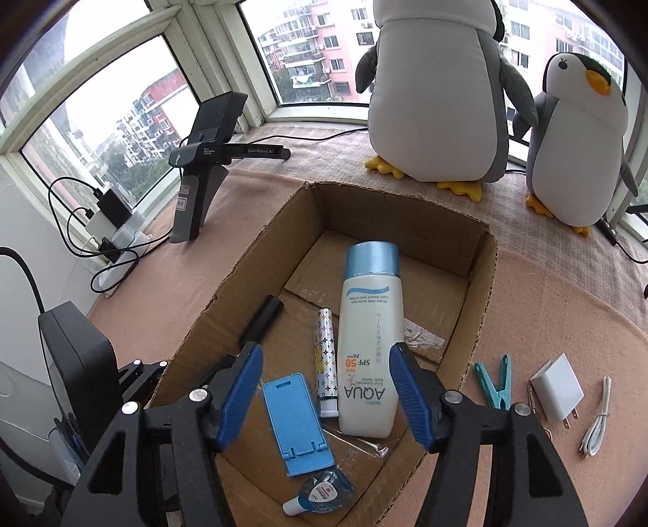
I want the one farther from the camera, the cardboard box seen at (484,292) or the blue phone stand seen at (296,422).

The blue phone stand is the more distant one.

How long would a straight line from the black cylinder seen at (263,322) to the cardboard box seen at (484,292) be?

About 17.3 cm apart.

Which one is farther, camera-wise: the patterned tube seen at (326,361) or the tape dispenser seen at (324,493)?

The patterned tube is deeper.

From where this photo was taken, how far away is the teal clothespin seen at (505,382)?

14.1 cm from the camera.

